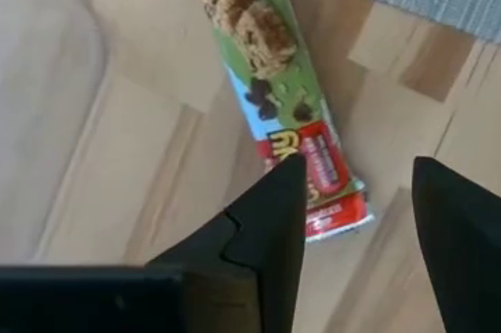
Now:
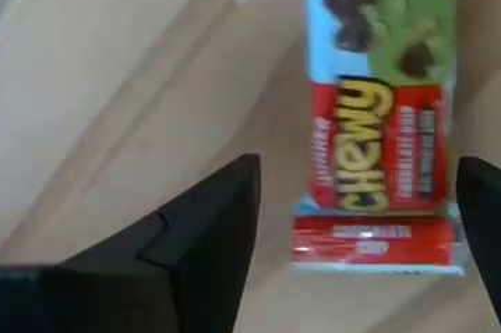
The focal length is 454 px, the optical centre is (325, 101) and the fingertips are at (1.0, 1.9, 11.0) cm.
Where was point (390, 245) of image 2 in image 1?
[332, 218]
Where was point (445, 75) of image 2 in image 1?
[322, 114]
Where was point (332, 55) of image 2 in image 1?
[261, 124]
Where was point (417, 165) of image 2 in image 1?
[326, 166]
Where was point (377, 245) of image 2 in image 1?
[325, 221]
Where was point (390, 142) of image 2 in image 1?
[307, 159]
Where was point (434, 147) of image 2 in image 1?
[330, 153]
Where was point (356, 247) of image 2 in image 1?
[314, 226]
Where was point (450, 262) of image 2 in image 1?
[366, 215]
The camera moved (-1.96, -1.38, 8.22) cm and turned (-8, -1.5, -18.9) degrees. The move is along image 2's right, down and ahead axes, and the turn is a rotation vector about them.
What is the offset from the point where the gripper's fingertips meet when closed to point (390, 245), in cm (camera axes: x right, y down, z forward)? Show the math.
In image 1: (332, 218)
Lens distortion: small
Corrected for the turn = (332, 218) rotated by (8, 1.5, 18.9) degrees = (316, 151)
Disparity in y = 151 - 245 = -94 px
Pixels from centre = 151 - 101 = 50 px
Depth = (focal length * move down - pixels from centre * move ahead) / disparity = (454 * (-1.38) - 50 * 8.22) / (-94) = (-626.52 - 411) / (-94) = -1037.52 / (-94) = 11.0 cm
Right of the camera = (x - centre x) * depth / focal length = (390 - 325) * 11.0 / 454 = 1.6 cm
Down from the camera = (y - centre y) * depth / focal length = (245 - 101) * 11.0 / 454 = 3.5 cm
Offset = (right, down, depth) - fingertips = (1.6, 3.5, 11.0) - (1.0, 1.9, 11.0) = (0.6, 1.6, 0.0) cm
Is that point where the fingertips would close? maybe
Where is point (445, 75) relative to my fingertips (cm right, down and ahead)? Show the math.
In image 1: (322, 114)
Lens distortion: small
Corrected for the turn = (322, 114) rotated by (8, 1.5, 18.9) degrees = (340, 52)
Disparity in x = 340 - 445 = -105 px
Pixels from centre = 340 - 325 = 15 px
Depth = (focal length * move right - pixels from centre * move ahead) / disparity = (454 * (-1.96) - 15 * 8.22) / (-105) = (-889.84 - 123.3) / (-105) = -1013.14 / (-105) = 9.6 cm
Right of the camera = (x - centre x) * depth / focal length = (445 - 325) * 9.6 / 454 = 2.5 cm
Down from the camera = (y - centre y) * depth / focal length = (75 - 101) * 9.6 / 454 = -0.5 cm
Offset = (right, down, depth) - fingertips = (2.5, -0.5, 9.6) - (1.0, 1.9, 11.0) = (1.5, -2.4, -1.4) cm
Is that point where the fingertips would close? no
